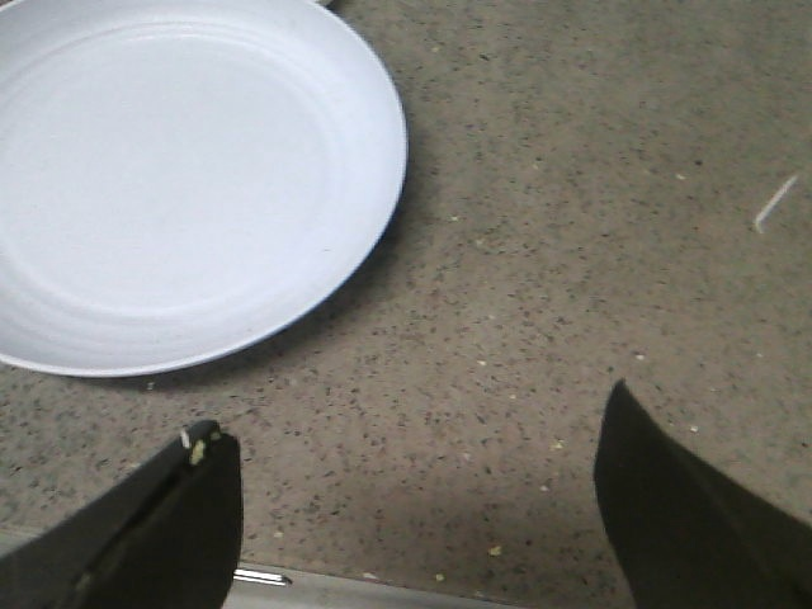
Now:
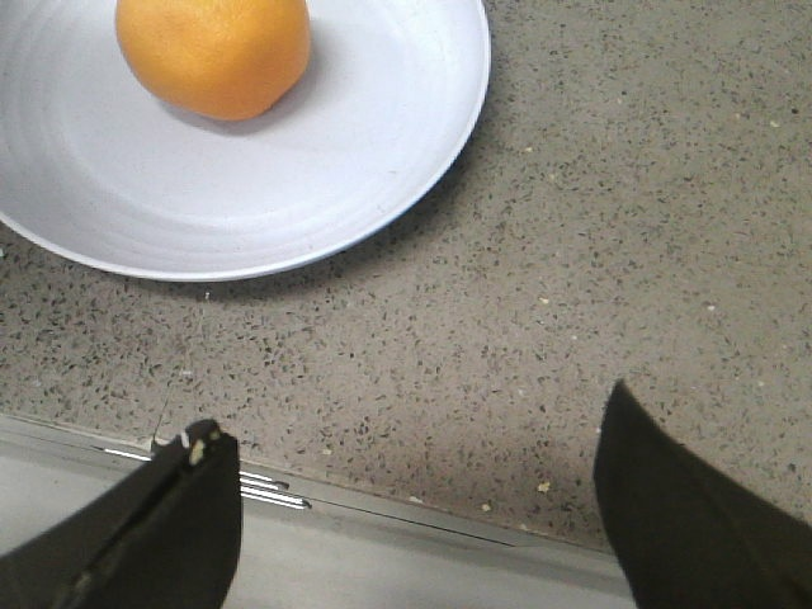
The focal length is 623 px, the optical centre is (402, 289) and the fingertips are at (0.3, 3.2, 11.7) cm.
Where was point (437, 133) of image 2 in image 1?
[364, 210]
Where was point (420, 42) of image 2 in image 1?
[343, 126]
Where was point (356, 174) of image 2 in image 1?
[292, 254]
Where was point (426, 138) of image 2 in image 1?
[356, 215]
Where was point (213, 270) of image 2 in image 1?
[155, 362]
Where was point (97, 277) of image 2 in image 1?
[39, 376]
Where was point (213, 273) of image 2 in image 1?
[156, 365]
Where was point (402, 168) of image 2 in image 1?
[335, 245]
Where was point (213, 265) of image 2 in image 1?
[155, 356]
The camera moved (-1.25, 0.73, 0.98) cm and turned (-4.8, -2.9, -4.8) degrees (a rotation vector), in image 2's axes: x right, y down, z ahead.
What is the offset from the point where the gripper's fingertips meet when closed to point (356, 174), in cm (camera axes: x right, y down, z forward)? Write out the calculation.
Match in image 1: (292, 254)
Lens distortion: small
With the camera's turn undone = (292, 254) rotated by (4.8, 2.9, 4.8) degrees = (329, 194)
Shift in x = 329 − 356 = -27 px
Pixels from centre = 329 − 402 = -73 px
Depth = (focal length × move right − pixels from centre × move ahead) ÷ shift = (623 × (-1.25) − (-73) × 0.98) ÷ (-27) = (-778.75 − (-71.54)) ÷ (-27) = -707.21 ÷ (-27) = 26.2 cm
Right of the camera = (x − centre x) × depth ÷ focal length = (356 − 402) × 26.2 ÷ 623 = -1.9 cm
Down from the camera = (y − centre y) × depth ÷ focal length = (174 − 289) × 26.2 ÷ 623 = -4.8 cm
From the fingertips = (right, down, depth) − fingertips = (-1.9, -4.8, 26.2) − (0.3, 3.2, 11.7) = (-2.2, -8.0, 14.5) cm
Is that point where the fingertips would close? no
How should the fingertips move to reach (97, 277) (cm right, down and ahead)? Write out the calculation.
Match in image 1: (39, 376)
Lens distortion: small, but there's too little parallax to triangulate reliably
Depth ≈ 24.9 cm
Right of the camera = (x − centre x) × depth ÷ focal length = (97 − 402) × 24.9 ÷ 623 = -12.2 cm
Down from the camera = (y − centre y) × depth ÷ focal length = (277 − 289) × 24.9 ÷ 623 = -0.5 cm
From the fingertips = (right, down, depth) − fingertips = (-12.2, -0.5, 24.9) − (0.3, 3.2, 11.7) = (-12.5, -3.7, 13.2) cm
Is that point where the fingertips would close? no
